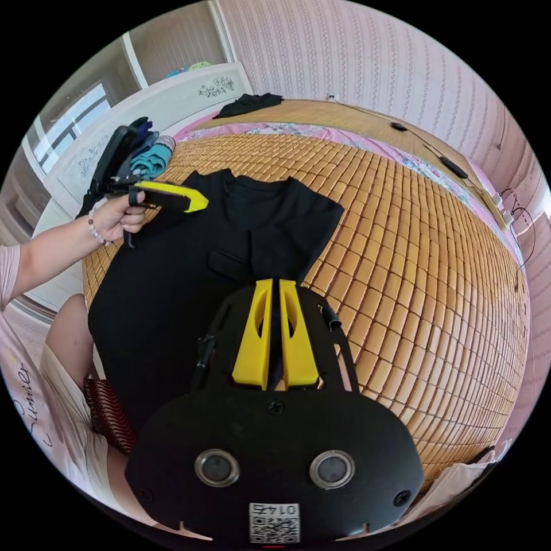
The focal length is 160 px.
closer one? point 377,325 / point 259,419
Answer: Point 259,419
Work out how far point 214,275 is from point 156,236.
Answer: 21.1 cm
From where this photo was taken, how far away is point 171,241?
Answer: 29.3 cm
